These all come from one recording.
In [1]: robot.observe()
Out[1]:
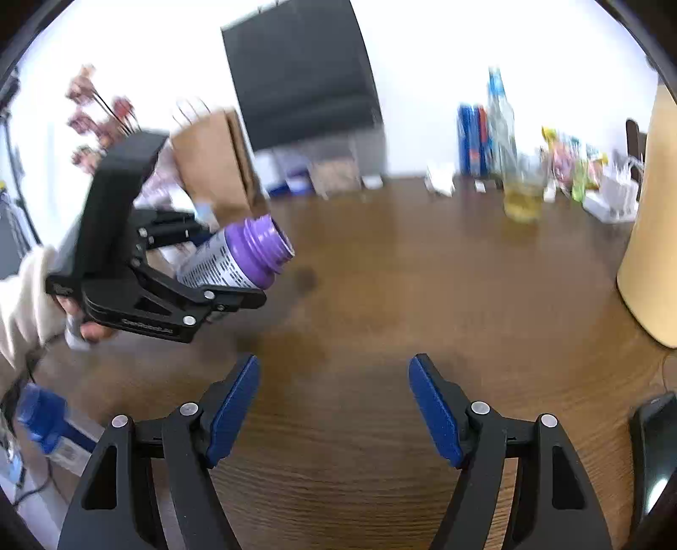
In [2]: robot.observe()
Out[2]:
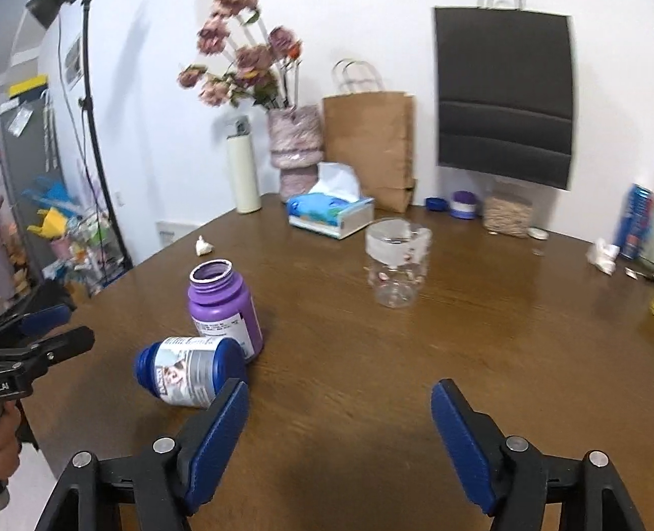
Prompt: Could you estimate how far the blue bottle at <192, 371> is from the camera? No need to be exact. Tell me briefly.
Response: Close to 22 centimetres.

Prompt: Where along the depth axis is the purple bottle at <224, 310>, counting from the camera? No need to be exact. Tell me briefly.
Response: Roughly 27 centimetres.

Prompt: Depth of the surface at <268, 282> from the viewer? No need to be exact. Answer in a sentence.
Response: It's about 44 centimetres away.

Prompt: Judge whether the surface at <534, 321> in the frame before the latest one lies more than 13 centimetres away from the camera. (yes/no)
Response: yes

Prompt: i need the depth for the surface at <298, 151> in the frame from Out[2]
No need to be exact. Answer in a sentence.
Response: The depth is 68 centimetres.

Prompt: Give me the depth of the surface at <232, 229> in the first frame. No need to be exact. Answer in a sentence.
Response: I'd estimate 19 centimetres.

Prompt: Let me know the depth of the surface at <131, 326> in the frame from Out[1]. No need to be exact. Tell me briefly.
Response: Close to 12 centimetres.

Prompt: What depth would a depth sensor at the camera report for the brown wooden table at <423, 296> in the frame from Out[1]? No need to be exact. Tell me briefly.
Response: Close to 24 centimetres.

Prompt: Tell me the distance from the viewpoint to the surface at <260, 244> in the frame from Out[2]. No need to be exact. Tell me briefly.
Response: Roughly 56 centimetres.

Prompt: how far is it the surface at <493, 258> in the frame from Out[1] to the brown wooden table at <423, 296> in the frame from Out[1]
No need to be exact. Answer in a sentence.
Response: My estimate is 11 centimetres.

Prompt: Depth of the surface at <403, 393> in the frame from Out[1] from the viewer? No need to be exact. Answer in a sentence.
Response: The surface at <403, 393> in the frame from Out[1] sits about 17 centimetres away.

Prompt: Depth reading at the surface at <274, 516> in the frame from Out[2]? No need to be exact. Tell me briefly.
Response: Looks like 16 centimetres.

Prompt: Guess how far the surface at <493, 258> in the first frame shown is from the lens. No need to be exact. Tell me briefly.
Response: Roughly 26 centimetres from the viewpoint.

